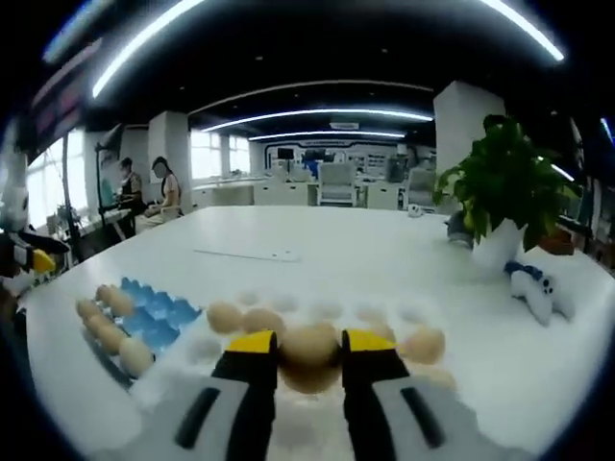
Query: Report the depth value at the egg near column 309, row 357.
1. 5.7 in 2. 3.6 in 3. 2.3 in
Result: 2.
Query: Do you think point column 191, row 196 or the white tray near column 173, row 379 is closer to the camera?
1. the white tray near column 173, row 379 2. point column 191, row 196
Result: 1.
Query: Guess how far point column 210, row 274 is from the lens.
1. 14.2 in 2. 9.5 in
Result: 1.
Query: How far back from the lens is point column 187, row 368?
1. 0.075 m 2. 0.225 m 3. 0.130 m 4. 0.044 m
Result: 3.
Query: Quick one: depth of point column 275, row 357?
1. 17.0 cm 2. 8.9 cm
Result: 2.
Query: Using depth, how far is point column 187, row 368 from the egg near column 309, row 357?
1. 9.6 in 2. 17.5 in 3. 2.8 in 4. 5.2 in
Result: 4.
